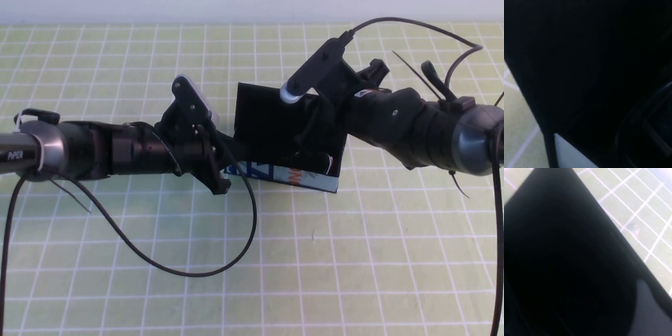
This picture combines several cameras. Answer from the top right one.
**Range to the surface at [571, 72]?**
11.0 cm.

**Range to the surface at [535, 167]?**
15.6 cm.

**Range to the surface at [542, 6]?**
8.9 cm.

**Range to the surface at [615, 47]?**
12.9 cm.

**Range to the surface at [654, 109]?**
13.3 cm.

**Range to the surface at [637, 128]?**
12.7 cm.

